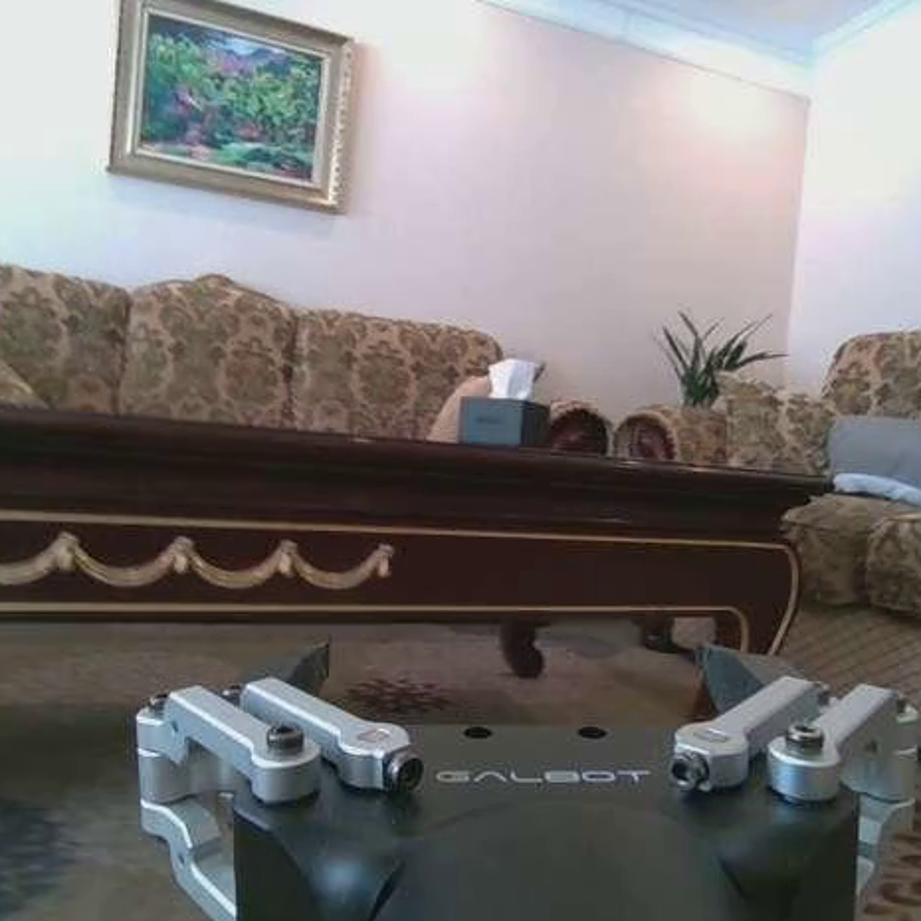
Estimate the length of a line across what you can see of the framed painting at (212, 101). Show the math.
Actual span ≈ 79.2 cm
Opposite edges: (116, 94), (347, 111)
Apparent span = sqrt((347 - 116)^2 + (111 - 94)^2) = 232 px
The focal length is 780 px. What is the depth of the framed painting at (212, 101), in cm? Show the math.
Distance from the camera = focal length * actual span / apparent span = 780 * 79.2 / 232 = 266.3 cm
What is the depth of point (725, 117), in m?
3.50
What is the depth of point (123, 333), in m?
2.44
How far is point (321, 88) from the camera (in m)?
2.85
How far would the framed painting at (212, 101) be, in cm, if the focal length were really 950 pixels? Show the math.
Distance from the camera = focal length * actual span / apparent span = 950 * 79.2 / 232 = 324.3 cm
